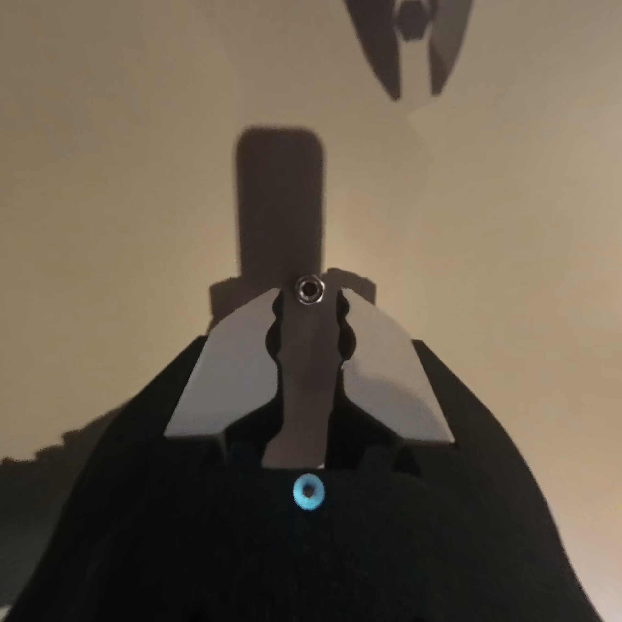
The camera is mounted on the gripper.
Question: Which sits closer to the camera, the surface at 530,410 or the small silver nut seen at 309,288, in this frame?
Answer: The small silver nut seen at 309,288.

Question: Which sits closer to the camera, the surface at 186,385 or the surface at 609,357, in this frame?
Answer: The surface at 186,385.

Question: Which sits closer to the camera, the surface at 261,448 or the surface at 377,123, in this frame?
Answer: The surface at 377,123.

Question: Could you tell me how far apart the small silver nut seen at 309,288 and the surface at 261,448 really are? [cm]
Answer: 10.9 centimetres.

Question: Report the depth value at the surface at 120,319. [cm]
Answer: 15.2 centimetres.

